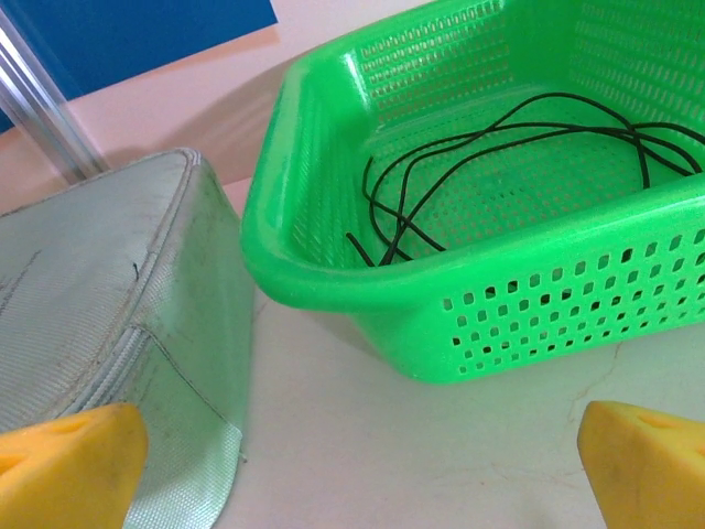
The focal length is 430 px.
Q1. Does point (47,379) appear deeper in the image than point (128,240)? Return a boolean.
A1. false

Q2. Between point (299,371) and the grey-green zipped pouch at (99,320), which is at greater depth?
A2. point (299,371)

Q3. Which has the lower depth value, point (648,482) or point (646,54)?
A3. point (648,482)

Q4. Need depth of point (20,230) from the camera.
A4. approx. 11.2 inches

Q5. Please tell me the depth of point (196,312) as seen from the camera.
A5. approx. 8.0 inches

